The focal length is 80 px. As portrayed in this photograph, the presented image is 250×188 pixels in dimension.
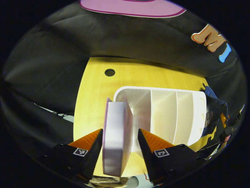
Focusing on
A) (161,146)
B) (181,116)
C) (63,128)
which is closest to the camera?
(161,146)

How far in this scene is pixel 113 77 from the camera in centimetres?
42.3

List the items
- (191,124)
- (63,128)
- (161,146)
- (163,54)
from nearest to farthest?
(161,146)
(191,124)
(163,54)
(63,128)

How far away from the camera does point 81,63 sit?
41.1 cm

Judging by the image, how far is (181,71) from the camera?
0.569 m

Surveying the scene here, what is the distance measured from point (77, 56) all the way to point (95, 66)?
0.130m

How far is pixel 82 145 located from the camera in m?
0.070

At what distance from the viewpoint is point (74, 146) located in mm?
64

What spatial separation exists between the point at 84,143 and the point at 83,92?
32.9 cm

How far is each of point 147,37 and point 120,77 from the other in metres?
0.268

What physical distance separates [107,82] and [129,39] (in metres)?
0.254

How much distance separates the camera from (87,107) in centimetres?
33.4

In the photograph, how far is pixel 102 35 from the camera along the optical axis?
0.237 meters

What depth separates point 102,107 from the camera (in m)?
0.345

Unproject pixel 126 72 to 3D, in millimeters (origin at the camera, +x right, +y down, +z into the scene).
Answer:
(9, -137, 465)

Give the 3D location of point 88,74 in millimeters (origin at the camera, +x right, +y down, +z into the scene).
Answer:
(-194, -119, 411)

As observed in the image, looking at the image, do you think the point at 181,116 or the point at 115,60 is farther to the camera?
the point at 115,60

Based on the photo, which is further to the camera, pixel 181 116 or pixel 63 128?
pixel 63 128

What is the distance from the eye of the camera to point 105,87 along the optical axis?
1.286ft

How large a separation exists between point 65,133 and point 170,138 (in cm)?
69.7

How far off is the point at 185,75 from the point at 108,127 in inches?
29.31

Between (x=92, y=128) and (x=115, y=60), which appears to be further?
(x=115, y=60)

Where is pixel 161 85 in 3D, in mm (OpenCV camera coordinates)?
(224, -63, 470)
